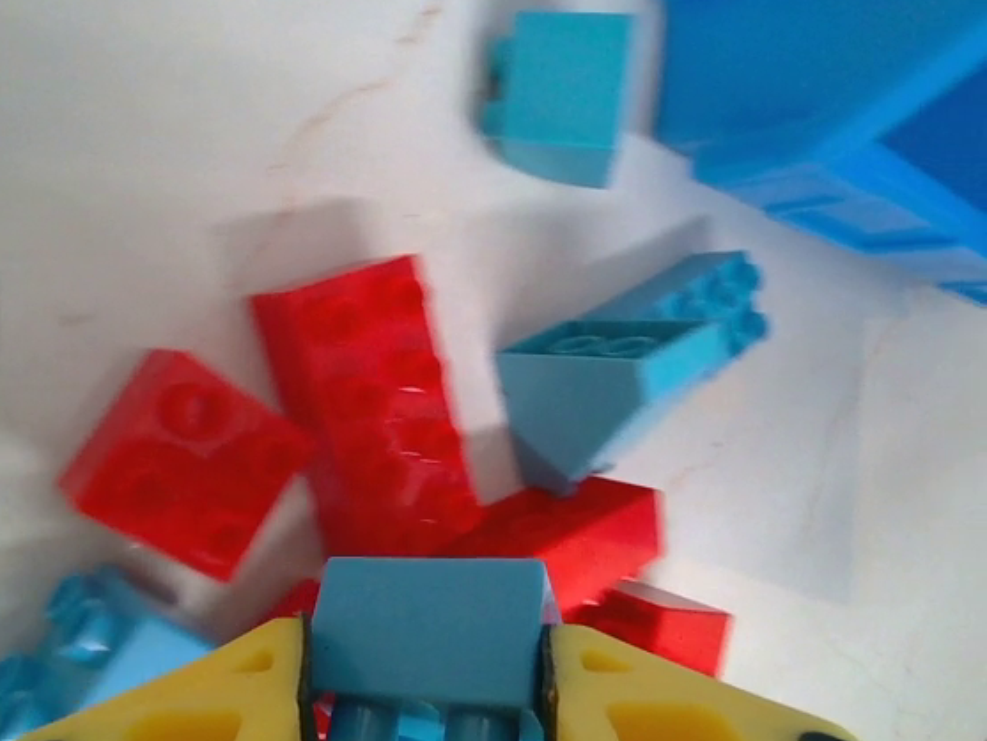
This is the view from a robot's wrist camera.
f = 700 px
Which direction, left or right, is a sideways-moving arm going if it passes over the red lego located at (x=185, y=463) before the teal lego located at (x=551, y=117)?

right

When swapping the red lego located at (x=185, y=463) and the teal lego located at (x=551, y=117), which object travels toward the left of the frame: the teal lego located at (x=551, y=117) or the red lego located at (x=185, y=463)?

the teal lego

